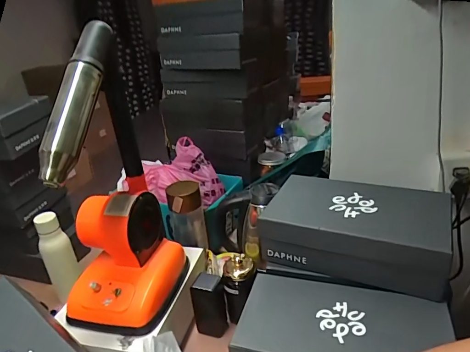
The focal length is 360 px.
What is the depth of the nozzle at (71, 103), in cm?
53.6
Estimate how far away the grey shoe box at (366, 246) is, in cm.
64.4
